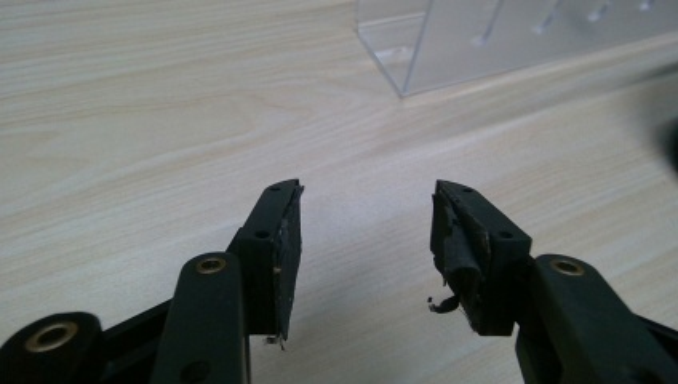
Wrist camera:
Operator: distance from the surface at (x=395, y=21) to the surface at (x=80, y=42), in centimeters?
Robot: 18.7 centimeters.
Operator: I'm wondering how far the surface at (x=350, y=352) is from the surface at (x=335, y=148). Report lengths in centimeters.
Robot: 9.1 centimeters.
Operator: Could you estimate how far the surface at (x=80, y=42) is from the camera, in centimeters?
Robot: 19.7 centimeters.
Operator: Please estimate how far the surface at (x=510, y=172) lies from the surface at (x=597, y=208). Report lengths in centimeters.
Robot: 4.1 centimeters.
Operator: Is the gap between the camera and the surface at (x=350, y=352) smaller than 22 centimeters? Write 1 for yes and 0 for no.
Robot: 1
Operator: Is it the surface at (x=395, y=21) or the surface at (x=335, y=148) that's closer to the camera?
Robot: The surface at (x=335, y=148).
